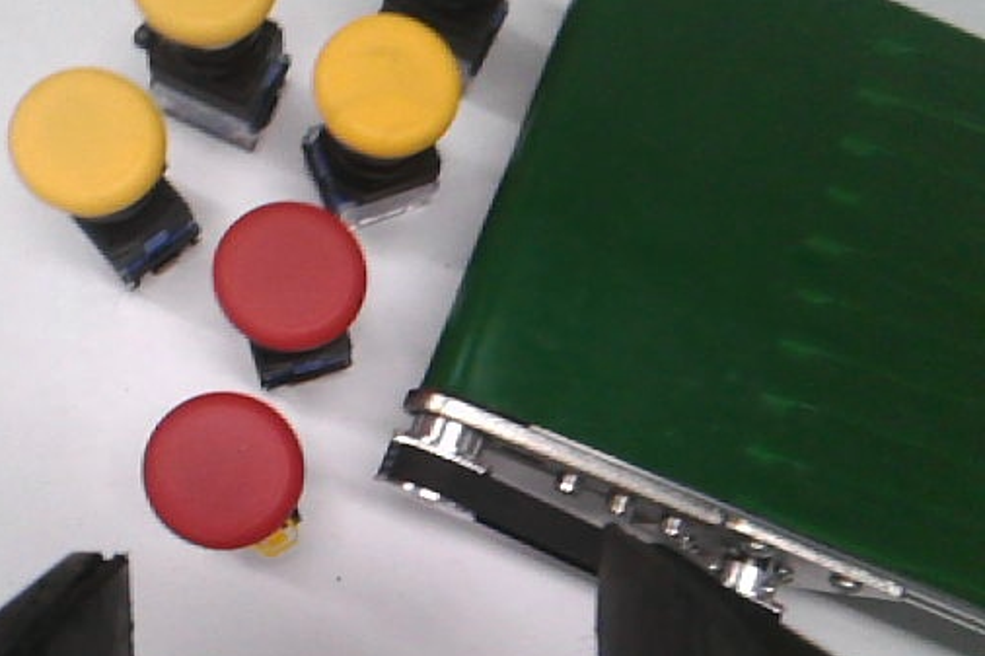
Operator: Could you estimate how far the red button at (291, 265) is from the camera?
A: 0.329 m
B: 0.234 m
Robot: B
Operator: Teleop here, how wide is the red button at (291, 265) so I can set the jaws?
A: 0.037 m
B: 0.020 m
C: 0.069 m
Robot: A
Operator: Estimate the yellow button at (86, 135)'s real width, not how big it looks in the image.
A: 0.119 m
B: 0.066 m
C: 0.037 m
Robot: C
